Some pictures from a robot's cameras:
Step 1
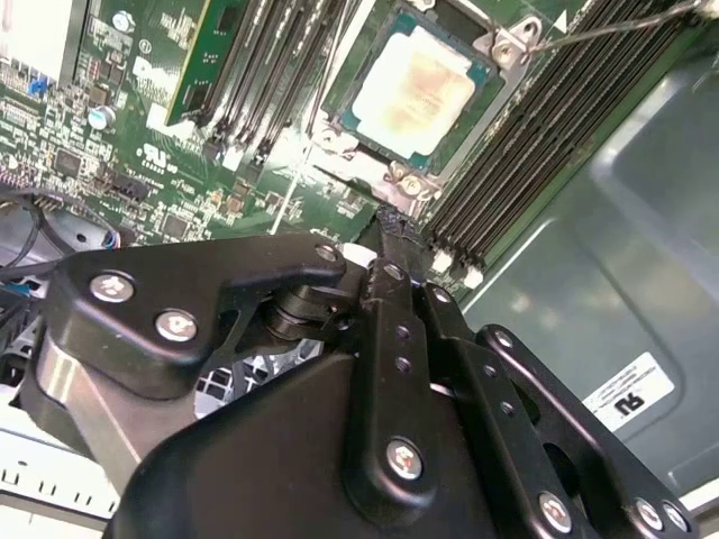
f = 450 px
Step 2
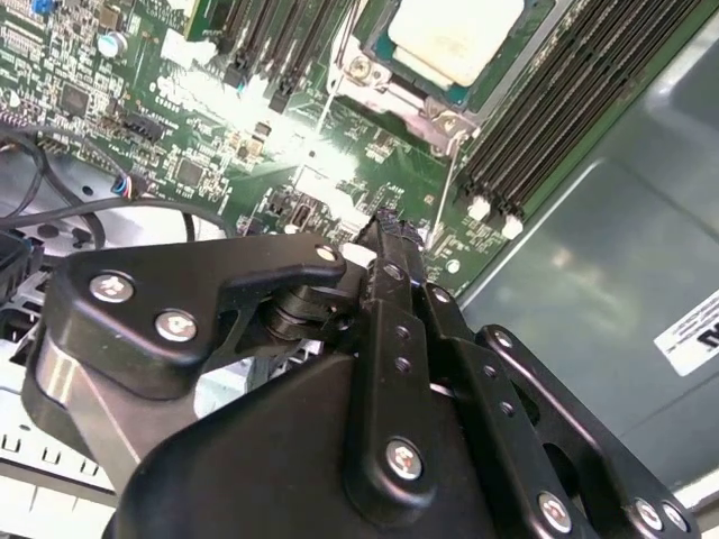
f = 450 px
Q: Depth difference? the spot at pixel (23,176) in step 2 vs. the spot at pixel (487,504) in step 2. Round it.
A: 16 cm
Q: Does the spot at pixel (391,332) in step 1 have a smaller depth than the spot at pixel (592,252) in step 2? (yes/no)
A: yes
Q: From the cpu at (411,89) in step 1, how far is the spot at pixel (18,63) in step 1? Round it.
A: 17 cm
